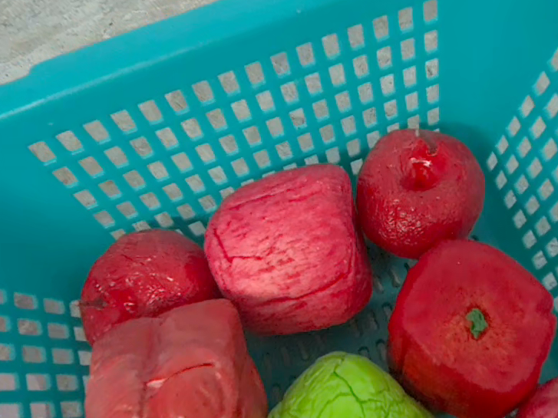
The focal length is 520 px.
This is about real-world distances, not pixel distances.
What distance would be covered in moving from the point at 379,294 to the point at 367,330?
0.02m

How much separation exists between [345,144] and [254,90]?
0.173ft

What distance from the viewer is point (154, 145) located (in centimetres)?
23.3

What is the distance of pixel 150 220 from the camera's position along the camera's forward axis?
26.0 centimetres

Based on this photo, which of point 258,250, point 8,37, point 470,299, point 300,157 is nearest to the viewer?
point 470,299

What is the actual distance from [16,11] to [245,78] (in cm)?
23.2

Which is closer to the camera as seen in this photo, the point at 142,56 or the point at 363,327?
the point at 142,56

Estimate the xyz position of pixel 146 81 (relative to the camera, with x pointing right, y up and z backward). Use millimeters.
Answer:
(-47, 43, -213)

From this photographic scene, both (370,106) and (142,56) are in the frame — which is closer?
(142,56)

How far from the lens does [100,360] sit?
18.9cm

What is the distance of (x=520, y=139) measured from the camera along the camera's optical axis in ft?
0.73

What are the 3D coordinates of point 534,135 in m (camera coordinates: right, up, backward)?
(0.116, 0.032, -0.220)

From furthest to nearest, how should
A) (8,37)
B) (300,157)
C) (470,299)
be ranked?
(8,37)
(300,157)
(470,299)

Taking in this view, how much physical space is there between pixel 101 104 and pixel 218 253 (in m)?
0.07

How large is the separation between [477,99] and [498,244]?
0.237ft

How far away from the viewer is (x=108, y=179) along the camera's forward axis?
0.24m

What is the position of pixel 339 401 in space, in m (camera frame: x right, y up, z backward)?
(0.023, -0.067, -0.187)

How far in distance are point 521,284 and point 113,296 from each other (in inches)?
6.65

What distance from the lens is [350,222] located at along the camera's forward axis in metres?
0.22

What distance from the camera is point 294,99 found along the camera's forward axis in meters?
0.23

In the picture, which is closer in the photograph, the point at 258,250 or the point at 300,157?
the point at 258,250

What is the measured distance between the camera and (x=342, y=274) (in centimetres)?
21.3

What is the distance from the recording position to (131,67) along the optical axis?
0.687 feet
